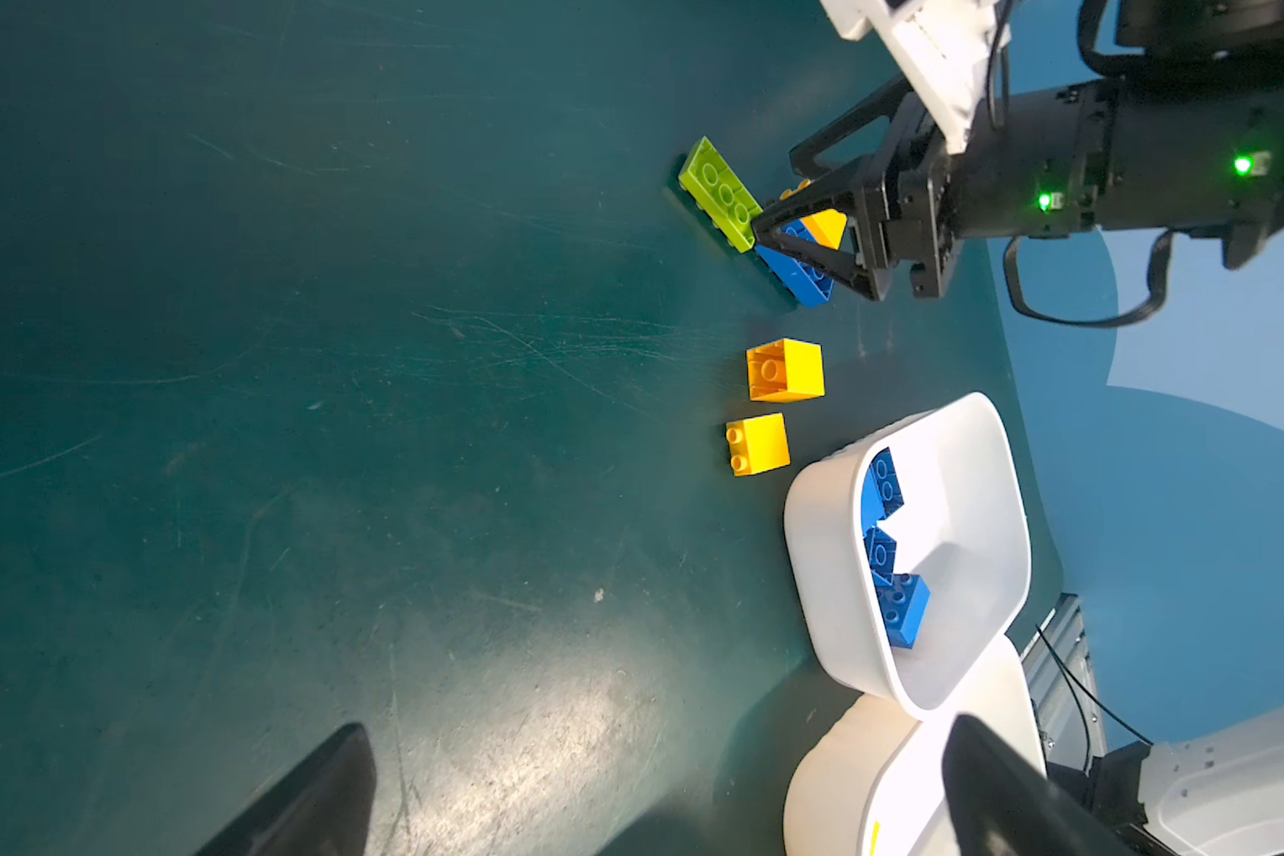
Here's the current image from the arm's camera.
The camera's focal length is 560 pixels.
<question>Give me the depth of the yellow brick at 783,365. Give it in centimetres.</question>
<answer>In camera coordinates, the yellow brick at 783,365 has a depth of 35.1 centimetres.</answer>
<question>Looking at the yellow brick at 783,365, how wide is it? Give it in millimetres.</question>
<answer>The yellow brick at 783,365 is roughly 49 millimetres across.</answer>
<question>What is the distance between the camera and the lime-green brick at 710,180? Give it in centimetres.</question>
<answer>The depth of the lime-green brick at 710,180 is 34.8 centimetres.</answer>
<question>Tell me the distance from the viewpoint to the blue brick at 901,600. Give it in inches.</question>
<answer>From the lens, the blue brick at 901,600 is about 15.5 inches away.</answer>
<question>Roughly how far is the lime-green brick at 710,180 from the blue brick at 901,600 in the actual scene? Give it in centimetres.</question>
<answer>Straight-line distance, the lime-green brick at 710,180 to the blue brick at 901,600: 29.4 centimetres.</answer>
